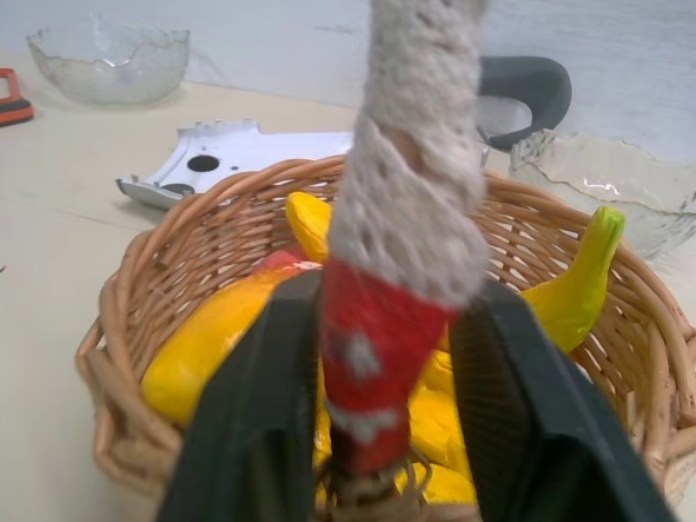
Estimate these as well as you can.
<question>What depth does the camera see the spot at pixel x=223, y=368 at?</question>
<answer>6.5 cm</answer>
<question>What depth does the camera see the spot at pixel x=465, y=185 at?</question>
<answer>6.4 cm</answer>
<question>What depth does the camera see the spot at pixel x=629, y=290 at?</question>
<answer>18.4 cm</answer>
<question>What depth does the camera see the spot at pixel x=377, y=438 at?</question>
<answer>8.1 cm</answer>
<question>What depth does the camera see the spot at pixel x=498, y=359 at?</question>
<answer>6.5 cm</answer>
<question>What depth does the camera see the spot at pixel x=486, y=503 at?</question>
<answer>7.1 cm</answer>
